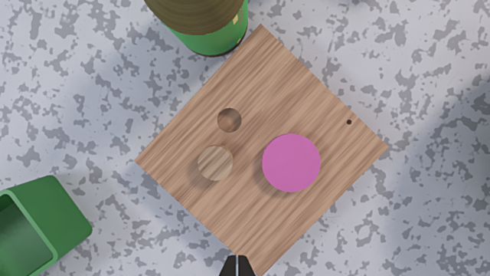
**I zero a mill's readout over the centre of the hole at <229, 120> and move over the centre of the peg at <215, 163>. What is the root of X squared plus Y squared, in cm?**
~4 cm.

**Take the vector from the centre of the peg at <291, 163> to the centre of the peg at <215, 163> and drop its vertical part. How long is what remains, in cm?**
~6 cm.

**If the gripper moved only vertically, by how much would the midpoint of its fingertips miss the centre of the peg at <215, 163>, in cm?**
~3 cm.

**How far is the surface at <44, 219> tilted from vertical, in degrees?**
~0 degrees.

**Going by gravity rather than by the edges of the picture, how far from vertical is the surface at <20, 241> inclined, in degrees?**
~90 degrees.

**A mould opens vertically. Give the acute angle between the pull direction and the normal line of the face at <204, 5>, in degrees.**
~60 degrees.

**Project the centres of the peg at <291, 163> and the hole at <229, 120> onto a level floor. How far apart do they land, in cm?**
~6 cm.

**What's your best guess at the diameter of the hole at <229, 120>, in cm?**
~2 cm.

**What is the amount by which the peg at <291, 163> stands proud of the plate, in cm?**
~1 cm.

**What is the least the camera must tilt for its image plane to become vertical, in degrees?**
~86 degrees.

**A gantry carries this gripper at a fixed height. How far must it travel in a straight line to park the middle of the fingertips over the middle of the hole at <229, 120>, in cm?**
~6 cm.

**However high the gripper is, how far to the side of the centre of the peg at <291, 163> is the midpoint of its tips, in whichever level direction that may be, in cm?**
~4 cm.

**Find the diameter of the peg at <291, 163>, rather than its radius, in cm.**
~5 cm.

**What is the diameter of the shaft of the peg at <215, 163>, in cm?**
~3 cm.

